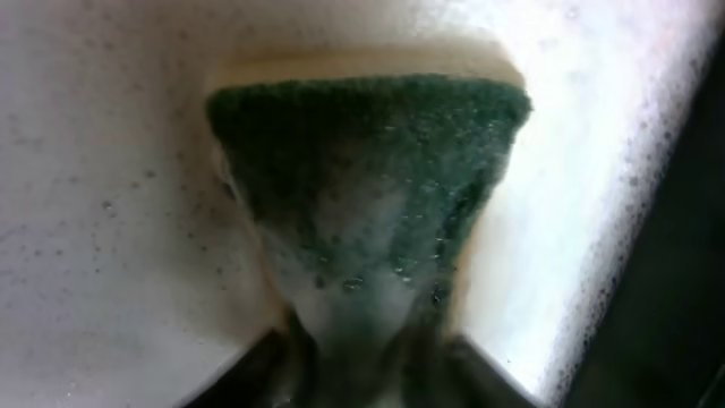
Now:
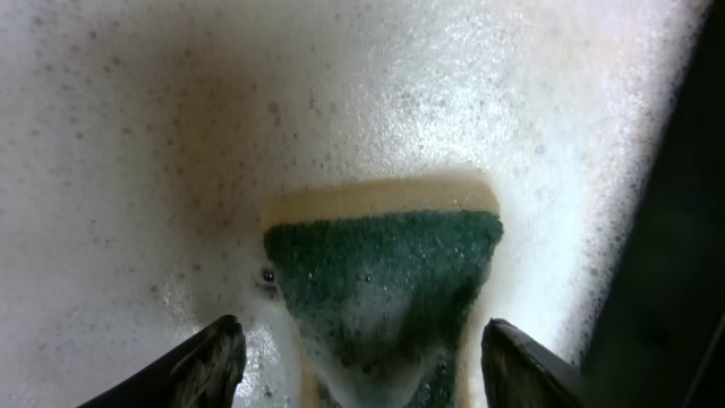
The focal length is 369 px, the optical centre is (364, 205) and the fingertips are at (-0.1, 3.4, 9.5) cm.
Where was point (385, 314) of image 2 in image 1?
[371, 214]
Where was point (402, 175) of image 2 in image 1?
[394, 42]
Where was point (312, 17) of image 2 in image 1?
out of view
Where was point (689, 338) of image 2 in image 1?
out of view
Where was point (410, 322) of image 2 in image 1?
[404, 228]
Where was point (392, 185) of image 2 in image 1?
[381, 51]
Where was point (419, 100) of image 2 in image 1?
out of view
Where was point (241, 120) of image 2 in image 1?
out of view
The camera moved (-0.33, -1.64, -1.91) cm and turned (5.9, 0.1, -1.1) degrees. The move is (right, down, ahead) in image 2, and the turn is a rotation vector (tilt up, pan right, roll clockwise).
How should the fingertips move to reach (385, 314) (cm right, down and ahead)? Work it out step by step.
Same point in image 1: (371, 214)
Lens distortion: small
Without the rotation = (371, 214) rotated by (-5.9, -0.1, 1.1) degrees = (370, 252)
Shift in y = 252 − 314 = -62 px
Pixels from centre = 252 − 205 = 47 px
Depth = (focal length × move down − pixels from centre × move ahead) / shift = (369 × (-1.64) − 47 × (-1.91)) / (-62) = (-605.16 − (-89.77)) / (-62) = -515.39 / (-62) = 8.3 cm
Right of the camera = (x − centre x) × depth / focal length = (385 − 364) × 8.3 / 369 = 0.5 cm
Down from the camera = (y − centre y) × depth / focal length = (314 − 205) × 8.3 / 369 = 2.5 cm
Offset = (right, down, depth) − fingertips = (0.5, 2.5, 8.3) − (-0.1, 3.4, 9.5) = (0.6, -0.9, -1.2) cm
Between the fingers? maybe
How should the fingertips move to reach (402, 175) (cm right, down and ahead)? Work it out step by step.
Same point in image 1: (394, 42)
Lens distortion: small
Without the rotation = (394, 42) rotated by (-5.9, -0.1, 1.1) degrees = (395, 86)
Shift in y = 86 − 175 = -89 px
Pixels from centre = 86 − 205 = -119 px
Depth = (focal length × move down − pixels from centre × move ahead) / shift = (369 × (-1.64) − (-119) × (-1.91)) / (-89) = (-605.16 − 227.29) / (-89) = -832.45 / (-89) = 9.4 cm
Right of the camera = (x − centre x) × depth / focal length = (402 − 364) × 9.4 / 369 = 1.0 cm
Down from the camera = (y − centre y) × depth / focal length = (175 − 205) × 9.4 / 369 = -0.8 cm
Offset = (right, down, depth) − fingertips = (1.0, -0.8, 9.4) − (-0.1, 3.4, 9.5) = (1.1, -4.2, -0.1) cm
Between the fingers? no
